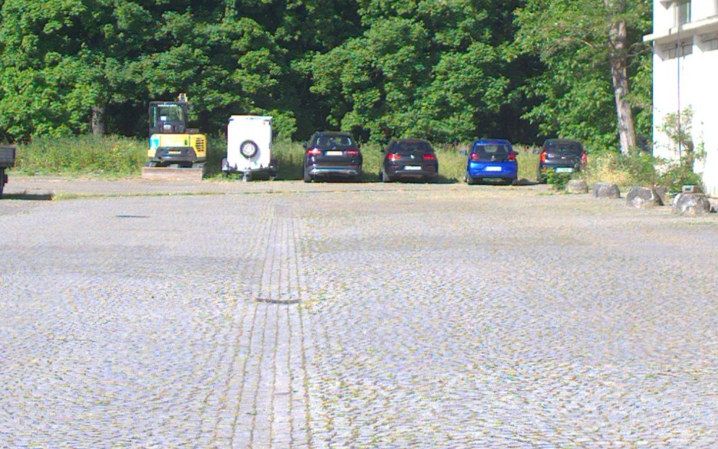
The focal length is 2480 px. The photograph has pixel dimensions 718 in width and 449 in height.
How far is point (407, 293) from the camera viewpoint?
982 inches

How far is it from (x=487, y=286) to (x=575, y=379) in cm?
1000

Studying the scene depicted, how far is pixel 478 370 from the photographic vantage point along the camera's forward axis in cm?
1624

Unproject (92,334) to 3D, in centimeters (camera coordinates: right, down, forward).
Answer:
(-207, 85, 1926)

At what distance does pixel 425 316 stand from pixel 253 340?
8.26 feet

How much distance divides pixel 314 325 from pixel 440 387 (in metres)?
5.95

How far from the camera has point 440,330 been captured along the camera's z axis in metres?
19.8

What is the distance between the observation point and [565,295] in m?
23.6

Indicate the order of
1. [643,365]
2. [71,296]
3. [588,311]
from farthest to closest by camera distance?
1. [71,296]
2. [588,311]
3. [643,365]

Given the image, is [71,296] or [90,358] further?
[71,296]

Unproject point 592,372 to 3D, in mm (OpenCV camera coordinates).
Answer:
(1498, 942, 15952)

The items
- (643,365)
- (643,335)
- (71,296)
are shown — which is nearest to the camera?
(643,365)

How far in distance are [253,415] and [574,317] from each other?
7145 mm

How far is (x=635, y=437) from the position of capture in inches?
486

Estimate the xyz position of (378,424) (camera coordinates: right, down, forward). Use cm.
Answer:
(10, 106, 1321)

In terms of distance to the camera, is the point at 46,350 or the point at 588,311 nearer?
the point at 46,350

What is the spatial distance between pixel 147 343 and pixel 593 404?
5.51 m

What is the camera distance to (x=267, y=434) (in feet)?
42.3

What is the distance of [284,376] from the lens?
16472mm

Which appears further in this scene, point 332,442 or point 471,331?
point 471,331

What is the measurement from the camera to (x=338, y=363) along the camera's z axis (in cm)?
1700

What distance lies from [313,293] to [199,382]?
33.3ft

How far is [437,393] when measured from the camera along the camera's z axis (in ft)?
48.4
